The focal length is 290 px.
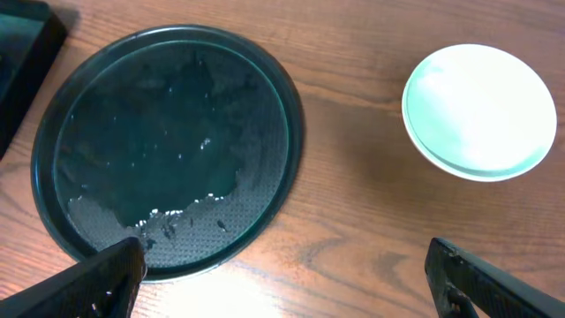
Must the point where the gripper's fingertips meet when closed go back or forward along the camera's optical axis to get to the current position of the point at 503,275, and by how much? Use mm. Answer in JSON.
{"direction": "back", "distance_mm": 26}

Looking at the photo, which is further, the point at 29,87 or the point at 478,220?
the point at 29,87

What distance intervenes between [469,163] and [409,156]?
0.073 m

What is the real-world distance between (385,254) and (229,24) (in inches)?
16.03

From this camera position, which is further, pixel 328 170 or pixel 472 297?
pixel 328 170

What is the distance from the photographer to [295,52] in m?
0.436

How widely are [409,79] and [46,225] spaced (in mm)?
526

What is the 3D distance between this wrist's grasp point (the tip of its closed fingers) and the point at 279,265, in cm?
27.0

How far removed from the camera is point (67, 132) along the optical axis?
0.405 meters

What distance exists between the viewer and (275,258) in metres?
0.350

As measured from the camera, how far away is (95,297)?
7.3cm

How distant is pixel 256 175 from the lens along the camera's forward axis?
375 mm

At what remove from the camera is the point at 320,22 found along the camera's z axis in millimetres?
451

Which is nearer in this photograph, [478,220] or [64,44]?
[478,220]

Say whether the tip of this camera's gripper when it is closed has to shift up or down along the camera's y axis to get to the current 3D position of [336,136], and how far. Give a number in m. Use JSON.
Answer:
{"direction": "up", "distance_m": 0.064}

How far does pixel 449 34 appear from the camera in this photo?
43.4cm

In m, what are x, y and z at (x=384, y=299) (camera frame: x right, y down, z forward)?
(0.122, 0.165, 0.331)

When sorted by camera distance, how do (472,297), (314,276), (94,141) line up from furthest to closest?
1. (94,141)
2. (314,276)
3. (472,297)

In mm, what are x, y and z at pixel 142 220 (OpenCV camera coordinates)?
(-175, 80, 363)

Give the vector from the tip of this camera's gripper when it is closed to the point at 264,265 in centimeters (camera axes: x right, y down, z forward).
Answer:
(-1.9, 9.6, 25.3)

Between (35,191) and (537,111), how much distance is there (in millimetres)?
660

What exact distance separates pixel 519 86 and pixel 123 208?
0.550 metres

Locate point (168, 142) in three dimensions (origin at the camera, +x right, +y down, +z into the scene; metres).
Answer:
(-0.154, -0.021, 0.394)

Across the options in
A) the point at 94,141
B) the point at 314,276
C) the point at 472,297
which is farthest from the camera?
the point at 94,141

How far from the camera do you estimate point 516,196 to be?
1.178ft

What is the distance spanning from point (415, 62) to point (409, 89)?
69mm

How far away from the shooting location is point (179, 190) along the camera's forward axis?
37.4cm
